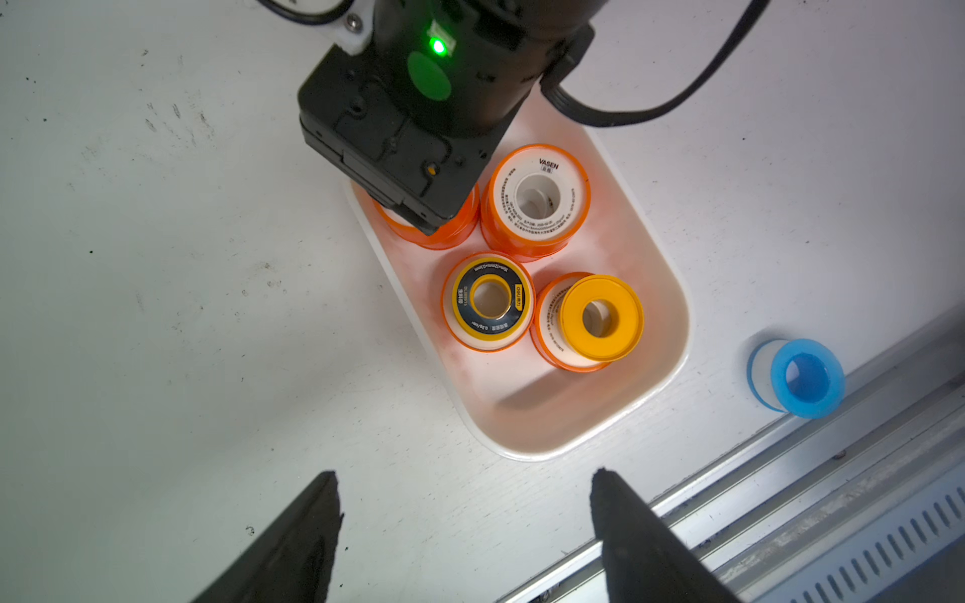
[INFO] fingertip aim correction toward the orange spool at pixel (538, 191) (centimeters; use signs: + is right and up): [+4, +4]
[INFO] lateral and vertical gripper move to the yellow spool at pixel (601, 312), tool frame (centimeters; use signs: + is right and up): [+9, -3]
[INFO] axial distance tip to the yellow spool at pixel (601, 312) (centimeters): 15
